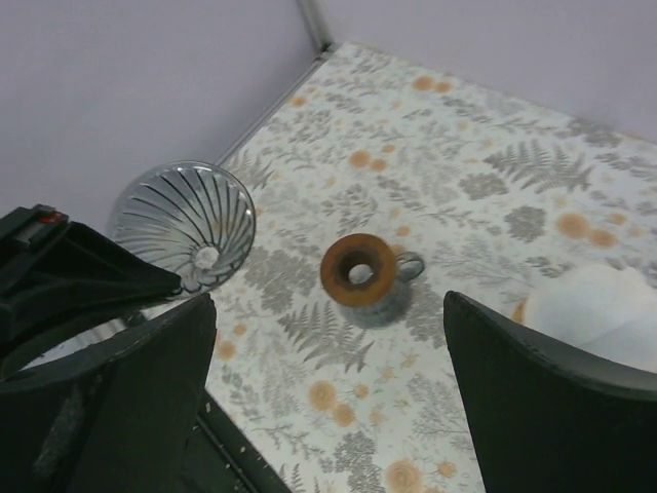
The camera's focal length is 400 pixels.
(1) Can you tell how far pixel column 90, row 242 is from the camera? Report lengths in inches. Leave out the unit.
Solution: 10.2
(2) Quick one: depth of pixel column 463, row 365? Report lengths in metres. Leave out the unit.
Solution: 0.126
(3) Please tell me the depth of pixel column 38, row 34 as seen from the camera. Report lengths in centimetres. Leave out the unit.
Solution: 57.7
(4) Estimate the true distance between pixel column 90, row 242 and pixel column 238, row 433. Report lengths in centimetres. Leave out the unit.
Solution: 41.3
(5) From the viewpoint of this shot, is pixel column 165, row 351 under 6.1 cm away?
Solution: no
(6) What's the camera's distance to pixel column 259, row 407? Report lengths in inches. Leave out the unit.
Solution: 22.9
